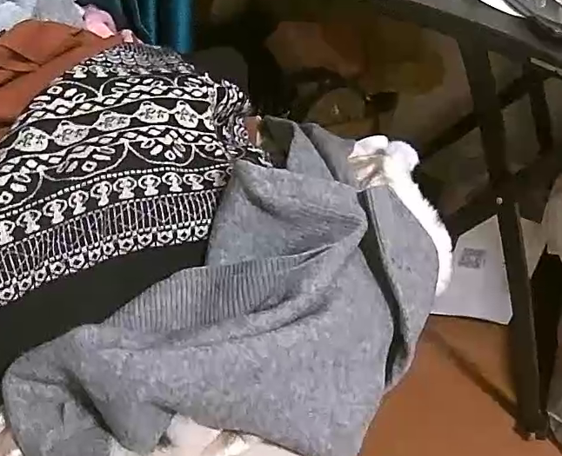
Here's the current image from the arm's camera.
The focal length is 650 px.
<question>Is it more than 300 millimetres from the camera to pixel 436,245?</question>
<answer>yes</answer>
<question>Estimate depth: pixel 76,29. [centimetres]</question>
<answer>60.6 centimetres</answer>
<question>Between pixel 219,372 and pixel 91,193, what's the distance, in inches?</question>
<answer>6.9 inches</answer>
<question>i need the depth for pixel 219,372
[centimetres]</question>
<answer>42.3 centimetres</answer>
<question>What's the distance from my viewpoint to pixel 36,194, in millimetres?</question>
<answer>470 millimetres</answer>
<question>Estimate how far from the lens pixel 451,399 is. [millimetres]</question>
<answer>1125 millimetres</answer>
